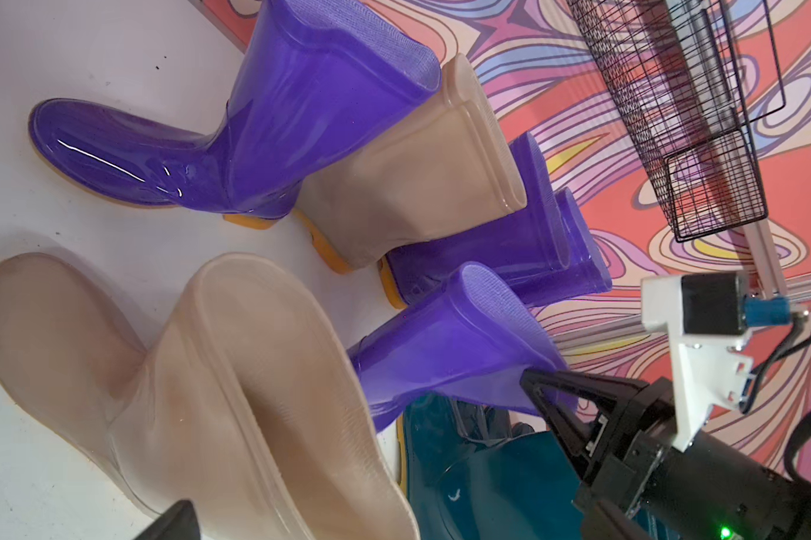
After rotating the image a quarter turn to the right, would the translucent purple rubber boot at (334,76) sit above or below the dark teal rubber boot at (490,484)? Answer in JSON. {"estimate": "above"}
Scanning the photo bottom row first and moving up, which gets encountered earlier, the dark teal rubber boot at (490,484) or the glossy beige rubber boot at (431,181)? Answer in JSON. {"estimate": "the dark teal rubber boot"}
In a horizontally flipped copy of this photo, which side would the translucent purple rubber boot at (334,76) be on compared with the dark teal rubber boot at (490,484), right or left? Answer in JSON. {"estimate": "right"}
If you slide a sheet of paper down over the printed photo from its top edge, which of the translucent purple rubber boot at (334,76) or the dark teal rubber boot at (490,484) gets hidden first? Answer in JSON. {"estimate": "the translucent purple rubber boot"}
